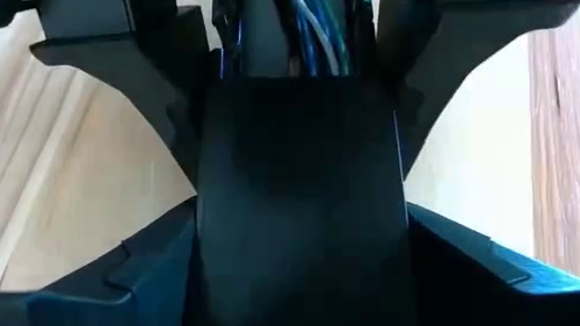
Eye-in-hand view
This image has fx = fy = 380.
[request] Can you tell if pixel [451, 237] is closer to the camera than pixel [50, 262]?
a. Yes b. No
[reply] a
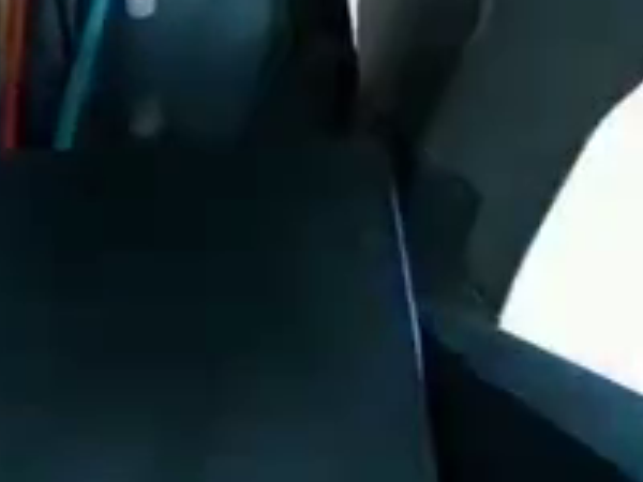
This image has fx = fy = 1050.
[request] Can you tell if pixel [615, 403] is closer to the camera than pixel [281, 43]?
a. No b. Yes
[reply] b
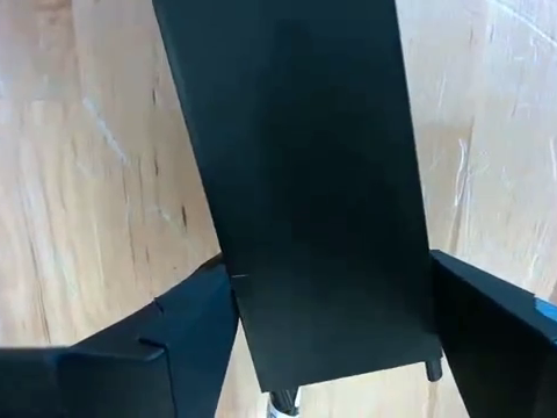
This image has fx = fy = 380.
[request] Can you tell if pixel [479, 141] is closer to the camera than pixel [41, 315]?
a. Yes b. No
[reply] a
